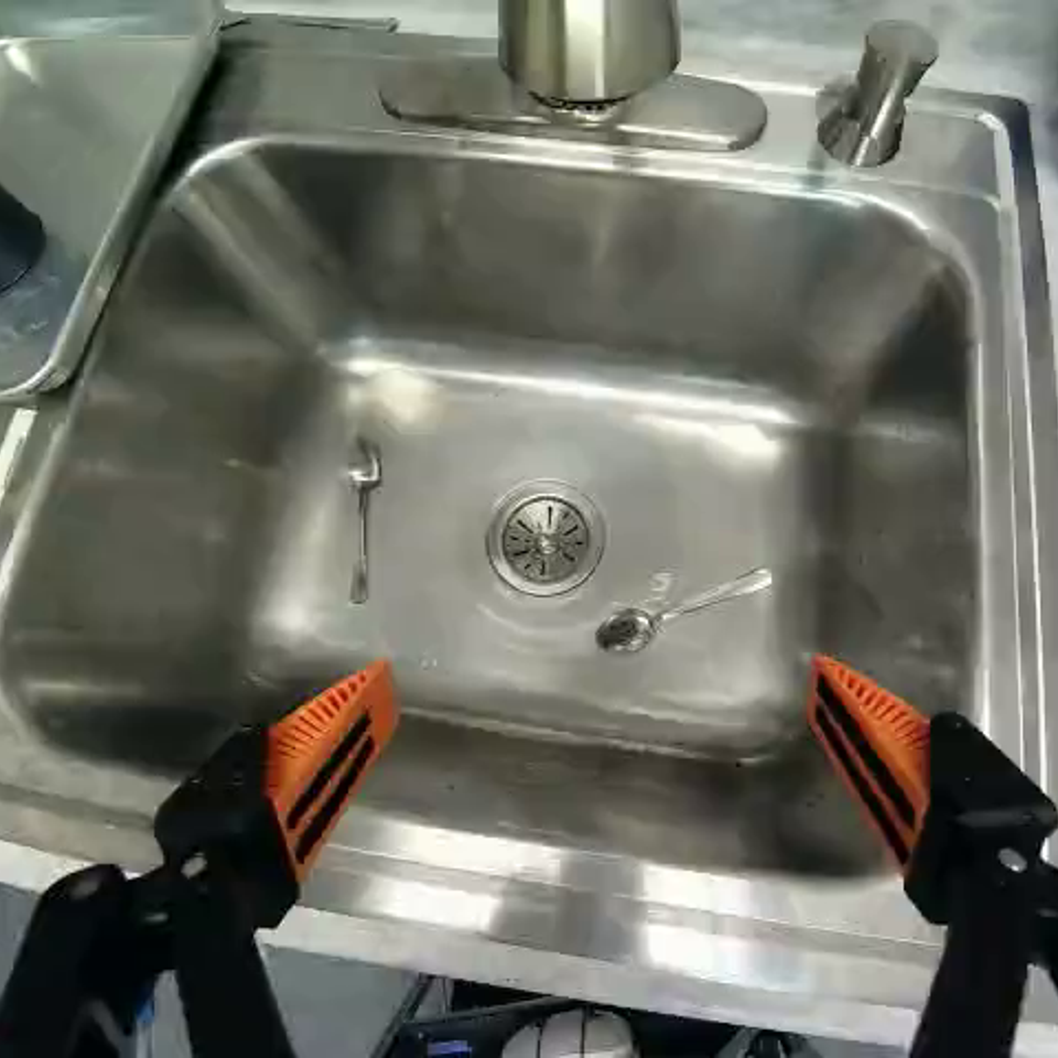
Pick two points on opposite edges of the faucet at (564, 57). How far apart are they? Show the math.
Real size ≈ 5.2 cm
Endpoints: (499, 57), (677, 57)
Size in pixels = 677 − 499 = 178 px
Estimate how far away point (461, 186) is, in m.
0.37
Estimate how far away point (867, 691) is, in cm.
15.1
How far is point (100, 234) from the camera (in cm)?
33.6
